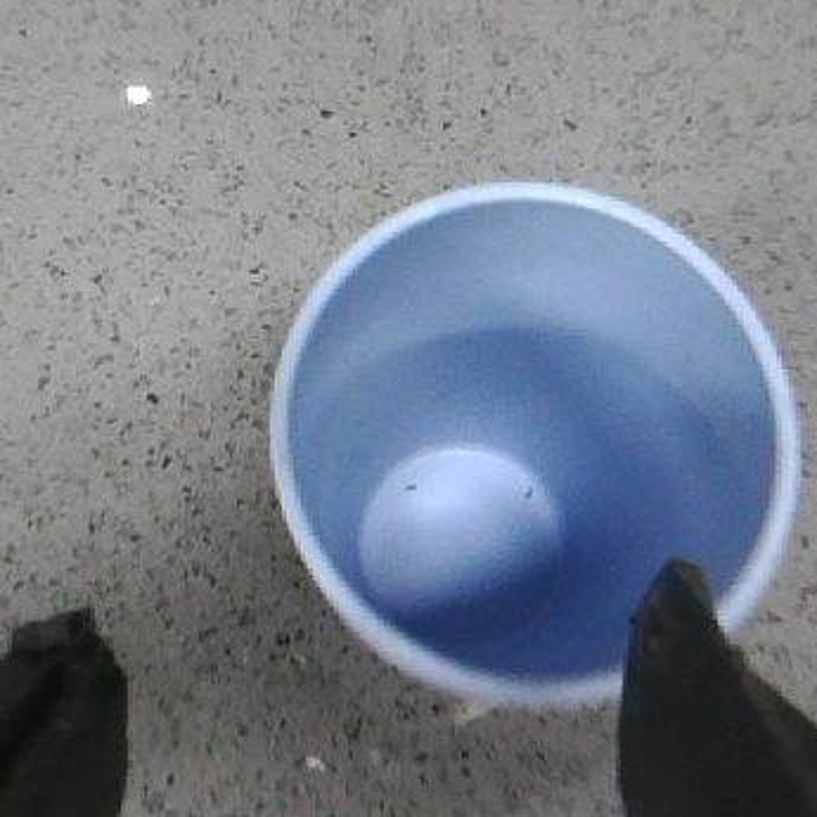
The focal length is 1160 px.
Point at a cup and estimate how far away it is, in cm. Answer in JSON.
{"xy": [531, 399], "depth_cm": 24.6}
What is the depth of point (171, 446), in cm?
27.7
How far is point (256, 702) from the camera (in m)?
0.261
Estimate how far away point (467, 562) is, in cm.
27.2
